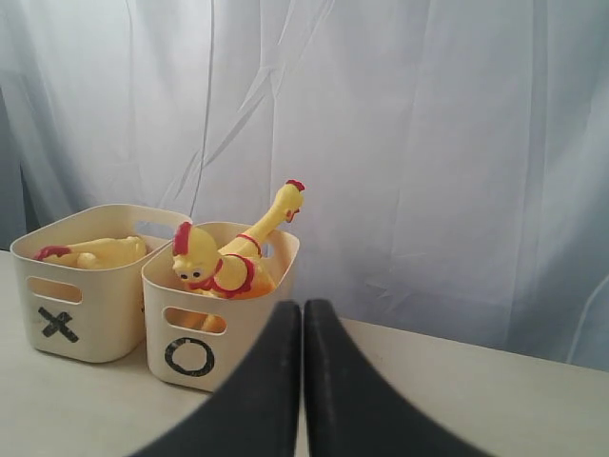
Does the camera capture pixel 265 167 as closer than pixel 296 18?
No

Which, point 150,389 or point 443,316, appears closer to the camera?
point 150,389

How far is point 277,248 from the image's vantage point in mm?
780

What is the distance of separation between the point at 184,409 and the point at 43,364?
0.213 metres

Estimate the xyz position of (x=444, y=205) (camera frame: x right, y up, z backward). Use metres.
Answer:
(0.253, 0.006, -0.839)

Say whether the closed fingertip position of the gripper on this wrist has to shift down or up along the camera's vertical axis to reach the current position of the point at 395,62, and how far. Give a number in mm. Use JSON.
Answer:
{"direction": "up", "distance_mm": 276}

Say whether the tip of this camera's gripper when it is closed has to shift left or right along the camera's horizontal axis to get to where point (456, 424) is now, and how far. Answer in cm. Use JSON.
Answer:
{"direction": "right", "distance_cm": 19.2}

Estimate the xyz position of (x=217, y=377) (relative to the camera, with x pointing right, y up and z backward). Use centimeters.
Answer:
(-10.8, -21.2, -59.1)

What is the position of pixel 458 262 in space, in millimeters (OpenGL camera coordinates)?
(284, -98, -863)

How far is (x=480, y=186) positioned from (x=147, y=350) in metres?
0.590

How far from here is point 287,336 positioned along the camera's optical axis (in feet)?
0.314

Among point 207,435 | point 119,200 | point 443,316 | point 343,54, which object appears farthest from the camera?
point 119,200

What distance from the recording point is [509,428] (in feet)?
1.946

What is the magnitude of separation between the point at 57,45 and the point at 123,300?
650 mm

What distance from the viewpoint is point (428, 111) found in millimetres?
797

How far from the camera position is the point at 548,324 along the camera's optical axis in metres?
0.852

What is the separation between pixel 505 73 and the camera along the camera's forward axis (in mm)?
749

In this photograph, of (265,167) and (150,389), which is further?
(265,167)

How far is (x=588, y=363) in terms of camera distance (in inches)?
33.57

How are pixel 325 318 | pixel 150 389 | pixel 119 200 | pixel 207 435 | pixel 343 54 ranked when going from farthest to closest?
pixel 119 200 → pixel 343 54 → pixel 150 389 → pixel 325 318 → pixel 207 435

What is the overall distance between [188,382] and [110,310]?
0.137m

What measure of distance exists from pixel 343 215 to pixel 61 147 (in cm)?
65.7

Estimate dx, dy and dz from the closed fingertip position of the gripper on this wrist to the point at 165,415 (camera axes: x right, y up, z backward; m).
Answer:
(-0.164, -0.215, -0.444)

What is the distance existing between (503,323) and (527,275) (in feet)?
0.335

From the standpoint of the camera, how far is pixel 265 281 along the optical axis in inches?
22.79

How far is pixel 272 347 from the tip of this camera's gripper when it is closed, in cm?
3.0

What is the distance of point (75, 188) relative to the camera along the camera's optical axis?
1.083m
